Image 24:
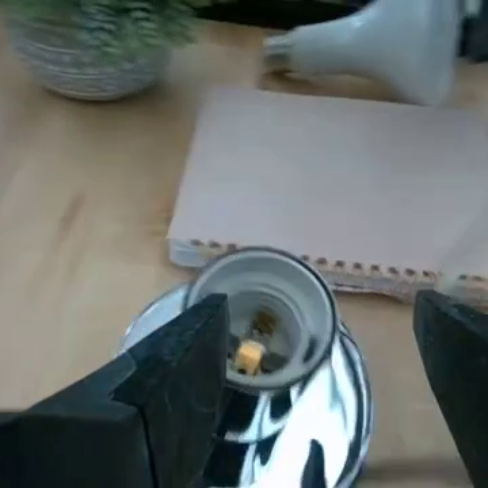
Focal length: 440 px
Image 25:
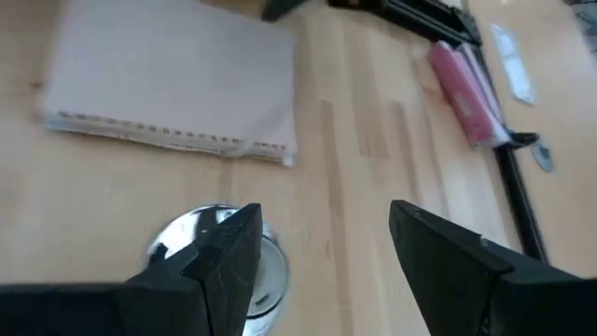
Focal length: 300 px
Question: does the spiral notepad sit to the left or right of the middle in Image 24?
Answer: right

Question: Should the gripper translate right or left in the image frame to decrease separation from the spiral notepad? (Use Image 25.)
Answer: left

